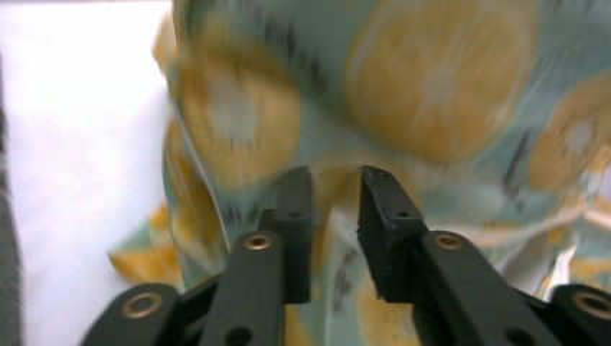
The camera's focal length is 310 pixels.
Operator: I want to know how far pixel (519, 120) is from the camera.
Robot: 9.9 cm
Operator: I want to know how far the blurred cloth seen at (404, 92) is from the camera.
Robot: 11.1 cm
Operator: I want to know how far pixel (306, 253) is from the camera.
Robot: 7.6 cm
Operator: I want to know how far pixel (150, 114) is from the camera.
Robot: 21.8 cm
Operator: I want to know how far pixel (193, 113) is from the camera.
Robot: 9.6 cm
Operator: I want to know how far pixel (538, 157) is from the camera.
Robot: 10.9 cm
